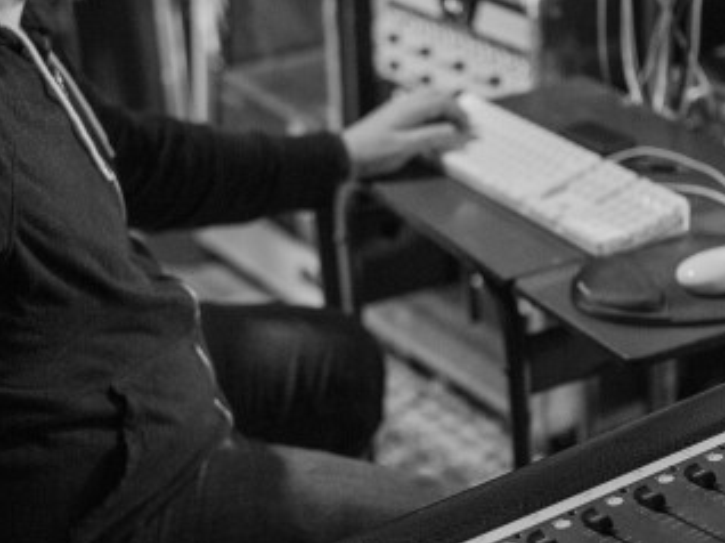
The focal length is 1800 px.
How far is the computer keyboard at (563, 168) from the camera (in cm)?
207.4
